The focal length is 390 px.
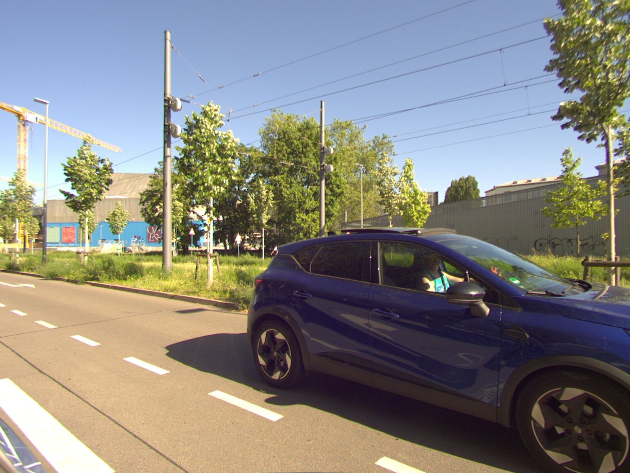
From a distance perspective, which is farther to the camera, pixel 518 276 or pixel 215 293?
pixel 215 293

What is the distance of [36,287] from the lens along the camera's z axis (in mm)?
14291

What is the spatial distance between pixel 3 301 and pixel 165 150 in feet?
25.1

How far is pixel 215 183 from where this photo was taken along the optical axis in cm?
1215

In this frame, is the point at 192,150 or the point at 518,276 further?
the point at 192,150

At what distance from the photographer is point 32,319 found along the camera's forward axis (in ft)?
26.2

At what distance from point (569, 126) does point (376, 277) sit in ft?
14.5

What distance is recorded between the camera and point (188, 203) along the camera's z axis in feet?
181

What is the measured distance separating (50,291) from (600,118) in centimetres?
1522

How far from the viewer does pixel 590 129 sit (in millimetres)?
6295

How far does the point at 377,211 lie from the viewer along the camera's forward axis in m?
63.1

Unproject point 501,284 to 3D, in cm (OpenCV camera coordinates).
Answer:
(155, 39, 329)

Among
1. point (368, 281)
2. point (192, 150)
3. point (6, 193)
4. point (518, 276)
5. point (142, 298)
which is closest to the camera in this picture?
point (518, 276)

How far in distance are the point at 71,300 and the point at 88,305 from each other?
135cm

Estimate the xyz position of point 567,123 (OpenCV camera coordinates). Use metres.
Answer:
(3.97, -1.72, 6.18)

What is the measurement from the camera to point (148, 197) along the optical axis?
183 ft

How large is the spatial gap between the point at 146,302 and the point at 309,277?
763 centimetres

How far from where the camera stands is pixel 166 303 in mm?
9860

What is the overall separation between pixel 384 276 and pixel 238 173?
920 centimetres

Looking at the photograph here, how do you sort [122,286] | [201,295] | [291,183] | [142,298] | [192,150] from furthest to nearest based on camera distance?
[291,183]
[122,286]
[192,150]
[142,298]
[201,295]

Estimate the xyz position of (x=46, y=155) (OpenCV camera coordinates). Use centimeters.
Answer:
(-1409, -413, 2052)

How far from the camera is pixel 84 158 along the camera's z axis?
1838cm

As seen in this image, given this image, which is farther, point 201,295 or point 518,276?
point 201,295
